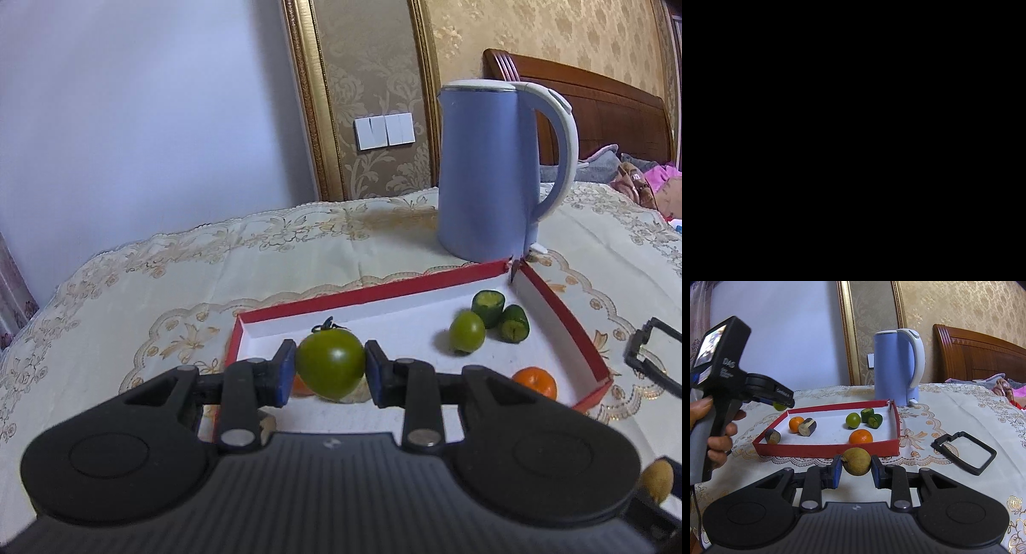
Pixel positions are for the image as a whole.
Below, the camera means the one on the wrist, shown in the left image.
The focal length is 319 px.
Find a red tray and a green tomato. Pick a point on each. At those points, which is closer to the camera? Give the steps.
Red tray: pixel (367, 290), depth ≈ 32.6 cm
Green tomato: pixel (331, 364), depth ≈ 13.3 cm
Compare the depths: 13.3 < 32.6
Closer: green tomato
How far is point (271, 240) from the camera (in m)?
0.541
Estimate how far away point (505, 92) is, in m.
0.280
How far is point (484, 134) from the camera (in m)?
0.313
